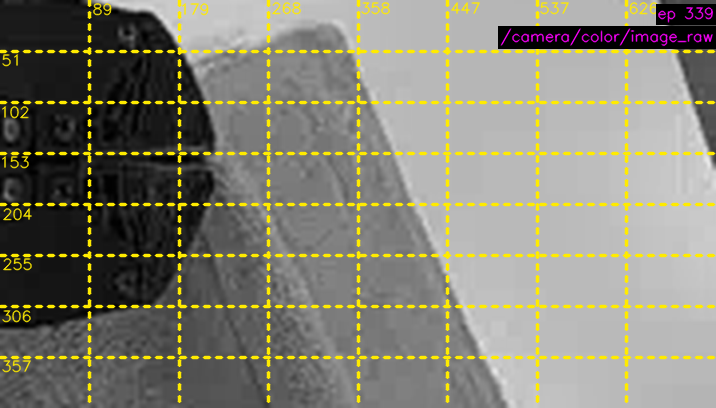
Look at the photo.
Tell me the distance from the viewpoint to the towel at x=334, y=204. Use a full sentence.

Along the camera's viewing axis, the towel at x=334, y=204 is 0.321 m out.

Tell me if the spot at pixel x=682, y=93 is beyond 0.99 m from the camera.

nope

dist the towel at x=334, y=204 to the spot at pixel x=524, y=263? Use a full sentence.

The towel at x=334, y=204 and the spot at pixel x=524, y=263 are 0.122 m apart.

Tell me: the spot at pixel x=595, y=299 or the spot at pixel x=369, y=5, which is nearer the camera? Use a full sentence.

The spot at pixel x=595, y=299 and the spot at pixel x=369, y=5 differ in depth, and the closer of them is the spot at pixel x=369, y=5.

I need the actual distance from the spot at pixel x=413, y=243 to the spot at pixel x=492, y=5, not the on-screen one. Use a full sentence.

The 3D distance between the spot at pixel x=413, y=243 and the spot at pixel x=492, y=5 comes to 0.139 m.

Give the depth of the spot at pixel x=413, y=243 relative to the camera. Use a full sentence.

The z-distance from the camera to the spot at pixel x=413, y=243 is 0.344 m.

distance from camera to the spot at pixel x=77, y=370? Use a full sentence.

Along the camera's viewing axis, the spot at pixel x=77, y=370 is 0.261 m out.

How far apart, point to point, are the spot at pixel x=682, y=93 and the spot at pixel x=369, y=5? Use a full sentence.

The real-world distance between the spot at pixel x=682, y=93 and the spot at pixel x=369, y=5 is approximately 0.265 m.

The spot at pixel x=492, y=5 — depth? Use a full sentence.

Looking through the camera, the spot at pixel x=492, y=5 is about 0.413 m away.

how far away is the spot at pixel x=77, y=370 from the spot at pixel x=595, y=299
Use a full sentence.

The straight-line distance between the spot at pixel x=595, y=299 and the spot at pixel x=77, y=370 is 0.265 m.

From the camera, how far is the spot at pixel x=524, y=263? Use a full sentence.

Seen from the camera, the spot at pixel x=524, y=263 lies at a depth of 0.401 m.

